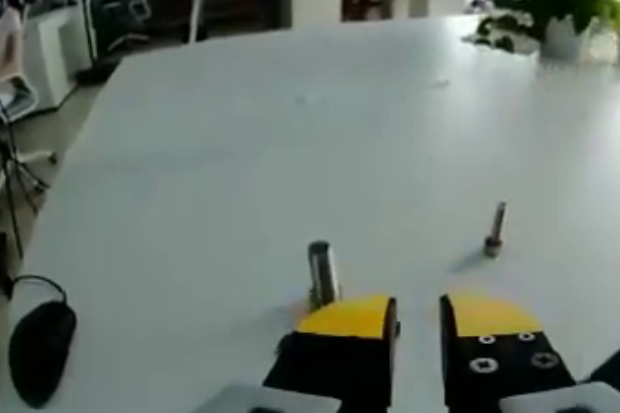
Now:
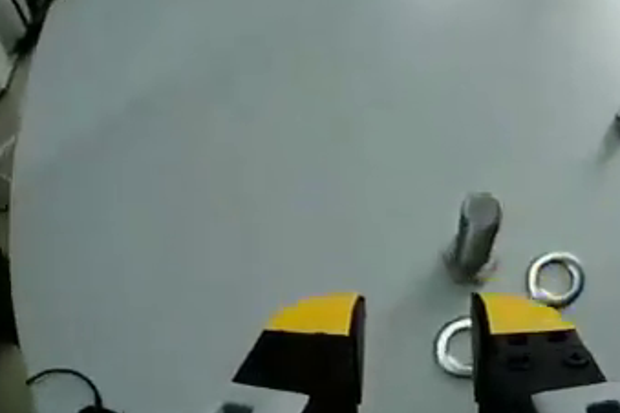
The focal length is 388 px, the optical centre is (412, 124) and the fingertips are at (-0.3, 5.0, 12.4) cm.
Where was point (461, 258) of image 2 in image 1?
[312, 290]
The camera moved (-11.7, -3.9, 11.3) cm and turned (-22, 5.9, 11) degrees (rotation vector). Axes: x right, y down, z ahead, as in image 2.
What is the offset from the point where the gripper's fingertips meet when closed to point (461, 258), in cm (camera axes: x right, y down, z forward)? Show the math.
Same point in image 1: (312, 290)
Lens distortion: significant, but it mostly cancels in the depth
Without the rotation = (312, 290) rotated by (22, -5.9, -11) degrees = (297, 153)
Shift in x = 297 - 461 = -164 px
Pixels from centre = 297 - 412 = -115 px
Depth = (focal length · move right - pixels from centre · move ahead) / shift = (388 · (-11.7) - (-115) · 11.3) / (-164) = (-4539.6 - (-1299.5)) / (-164) = -3240.1 / (-164) = 19.8 cm
Right of the camera ≈ 2.6 cm
Down from the camera ≈ 7.2 cm
Offset = (right, down, depth) - fingertips = (2.6, 7.2, 19.8) - (-0.3, 5.0, 12.4) = (2.9, 2.2, 7.4) cm
If I closed now, would that point be between the fingertips? no
